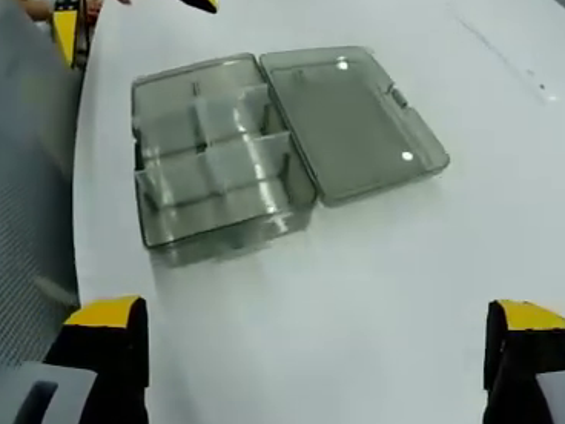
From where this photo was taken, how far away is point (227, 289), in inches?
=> 8.7 inches
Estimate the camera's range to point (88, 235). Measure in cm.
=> 23.4 centimetres
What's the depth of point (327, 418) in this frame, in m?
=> 0.181 metres
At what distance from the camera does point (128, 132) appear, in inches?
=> 11.1 inches
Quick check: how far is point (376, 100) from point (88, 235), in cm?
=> 27.7 centimetres
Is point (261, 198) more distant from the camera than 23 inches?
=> no
